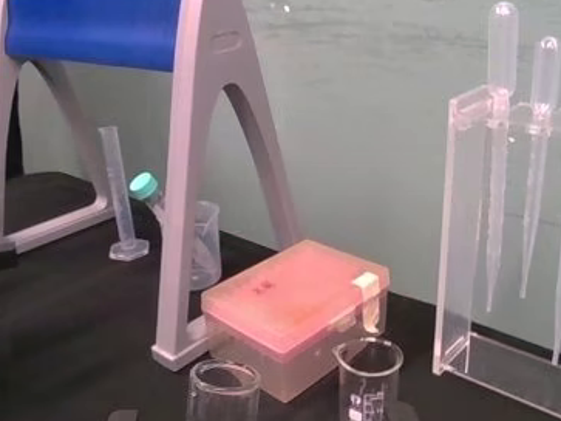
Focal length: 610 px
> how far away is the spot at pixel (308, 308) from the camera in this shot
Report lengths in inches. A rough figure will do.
about 16 inches
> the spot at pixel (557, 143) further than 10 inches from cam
yep
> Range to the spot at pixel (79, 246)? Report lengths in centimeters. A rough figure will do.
about 64 centimeters
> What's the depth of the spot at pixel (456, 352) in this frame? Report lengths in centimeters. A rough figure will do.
about 44 centimeters
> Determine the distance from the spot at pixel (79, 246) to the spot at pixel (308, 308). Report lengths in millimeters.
about 327 millimeters
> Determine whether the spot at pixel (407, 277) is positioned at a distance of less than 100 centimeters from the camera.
yep
